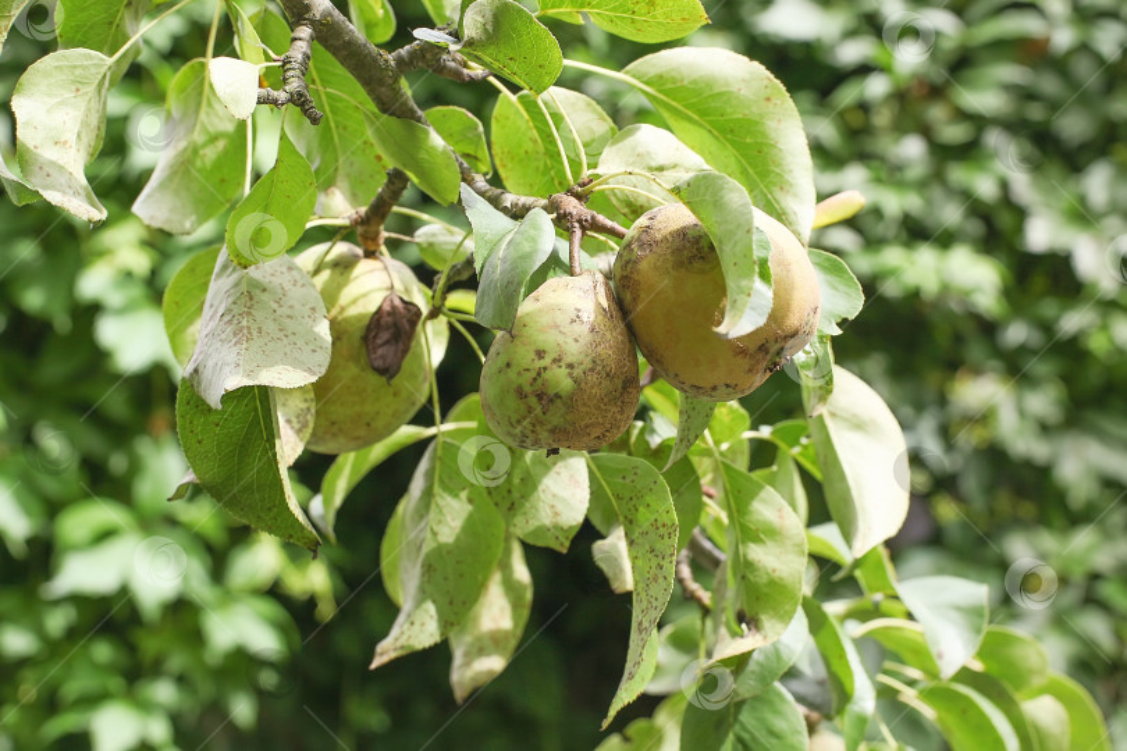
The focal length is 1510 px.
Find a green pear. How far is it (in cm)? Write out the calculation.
Position in the image: (699, 301)
Edges: (617, 257), (799, 349)
Size in the image = sqrt((799 - 617)^2 + (349 - 257)^2) = 204 px
True size ≈ 6.2 cm
Distance from the camera = focal length * true size / size in the image = 1510 * 6.2 / 204 = 45.9 cm
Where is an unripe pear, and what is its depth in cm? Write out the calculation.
Position in the image: (348, 365)
Edges: (354, 245), (365, 445)
Size in the image = sqrt((365 - 354)^2 + (445 - 245)^2) = 200 px
True size ≈ 7.3 cm
Distance from the camera = focal length * true size / size in the image = 1510 * 7.3 / 200 = 55.1 cm
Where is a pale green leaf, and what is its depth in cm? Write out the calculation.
Position in the image: (643, 554)
Edges: (635, 459), (643, 687)
Size in the image = sqrt((643 - 635)^2 + (687 - 459)^2) = 228 px
True size ≈ 7.4 cm
Distance from the camera = focal length * true size / size in the image = 1510 * 7.4 / 228 = 49.0 cm
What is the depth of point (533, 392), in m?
0.445
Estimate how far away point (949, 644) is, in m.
0.615
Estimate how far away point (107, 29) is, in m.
0.546
